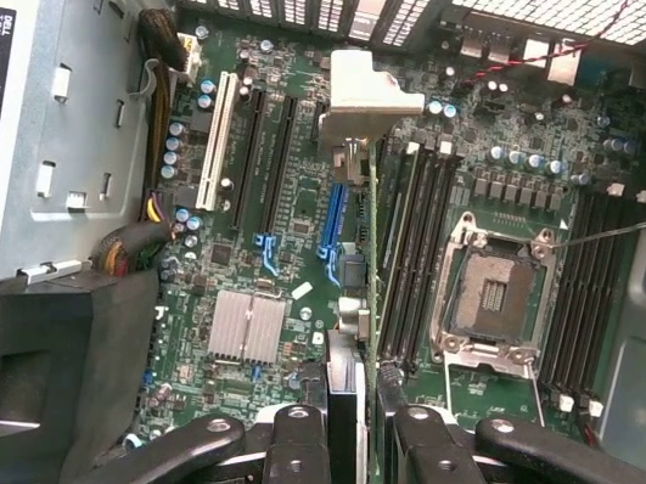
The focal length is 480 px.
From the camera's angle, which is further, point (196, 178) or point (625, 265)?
point (625, 265)

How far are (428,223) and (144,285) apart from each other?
0.587 ft

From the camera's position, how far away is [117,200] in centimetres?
26.6

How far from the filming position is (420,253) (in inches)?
12.39

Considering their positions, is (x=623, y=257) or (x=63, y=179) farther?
(x=623, y=257)

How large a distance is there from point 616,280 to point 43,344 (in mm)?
337

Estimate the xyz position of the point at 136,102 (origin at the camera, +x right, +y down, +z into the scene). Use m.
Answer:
(-0.105, -0.078, 0.267)

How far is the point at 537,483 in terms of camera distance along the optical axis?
0.095 m

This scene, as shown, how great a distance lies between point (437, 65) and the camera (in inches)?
12.26

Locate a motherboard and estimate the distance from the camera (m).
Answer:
(298, 184), 0.311 m

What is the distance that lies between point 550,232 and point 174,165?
0.826 feet

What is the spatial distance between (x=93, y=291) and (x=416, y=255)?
196 mm

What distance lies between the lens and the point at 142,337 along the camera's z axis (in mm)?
273

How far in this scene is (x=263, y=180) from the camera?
309mm

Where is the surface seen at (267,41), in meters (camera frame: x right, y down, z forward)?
(-0.036, -0.128, 0.304)

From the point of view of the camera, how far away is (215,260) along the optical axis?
31.0cm

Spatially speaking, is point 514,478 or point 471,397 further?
point 471,397

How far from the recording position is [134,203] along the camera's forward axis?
29.4 centimetres
